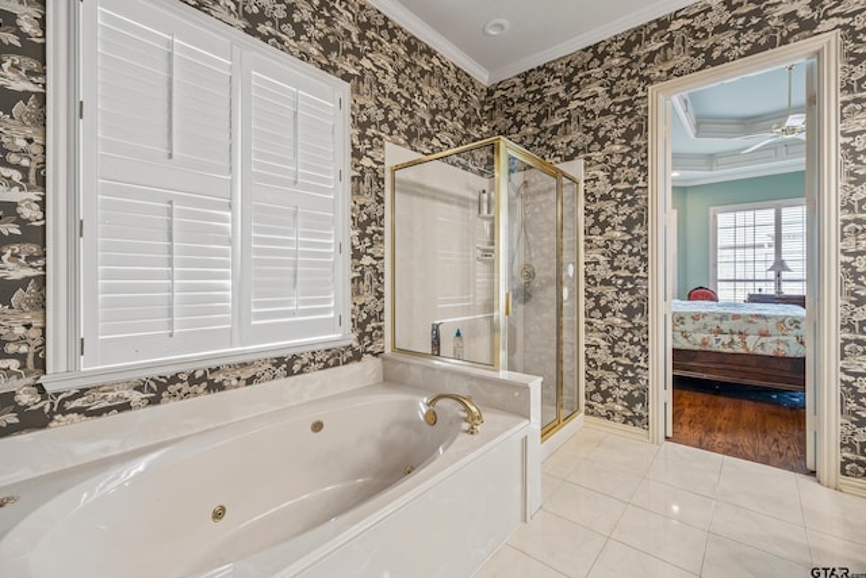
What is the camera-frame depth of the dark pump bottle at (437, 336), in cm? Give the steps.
Edge pixels: (436, 321), (435, 356)
True span across the view: about 22.1 cm
Apparent span = sqrt((436 - 435)^2 + (356 - 321)^2) = 35 px
Focal length: about 380 px
Depth = focal length * true span / apparent span = 380 * 22.1 / 35 = 239.9 cm
